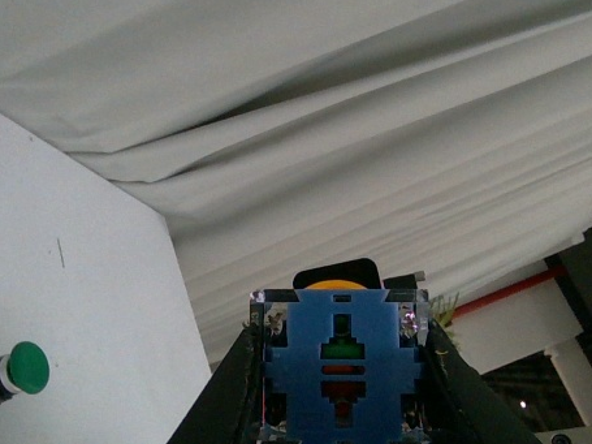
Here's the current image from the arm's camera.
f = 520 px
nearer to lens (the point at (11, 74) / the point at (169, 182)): The point at (11, 74)
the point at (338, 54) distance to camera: 66 centimeters
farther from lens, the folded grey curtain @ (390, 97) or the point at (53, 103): The folded grey curtain @ (390, 97)
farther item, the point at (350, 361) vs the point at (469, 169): The point at (469, 169)
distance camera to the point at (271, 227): 101 centimeters
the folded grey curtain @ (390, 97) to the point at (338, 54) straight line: 14 centimeters
